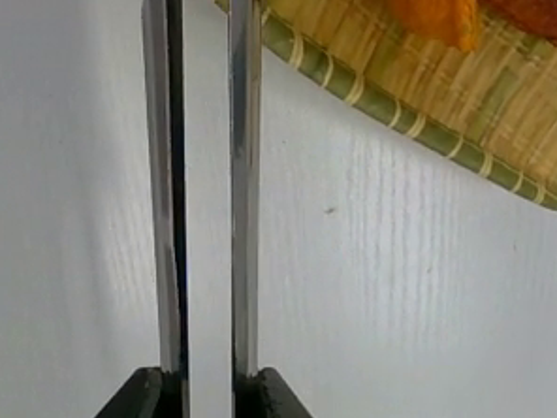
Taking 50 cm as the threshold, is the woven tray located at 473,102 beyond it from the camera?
No
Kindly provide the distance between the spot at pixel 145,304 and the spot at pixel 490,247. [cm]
approx 14.7 cm
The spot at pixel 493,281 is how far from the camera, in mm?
Roughly 325 mm from the viewpoint.
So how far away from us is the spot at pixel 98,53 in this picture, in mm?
The spot at pixel 98,53 sits about 252 mm away.
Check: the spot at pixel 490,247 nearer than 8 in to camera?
No
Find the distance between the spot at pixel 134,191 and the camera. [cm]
26.7 cm from the camera.
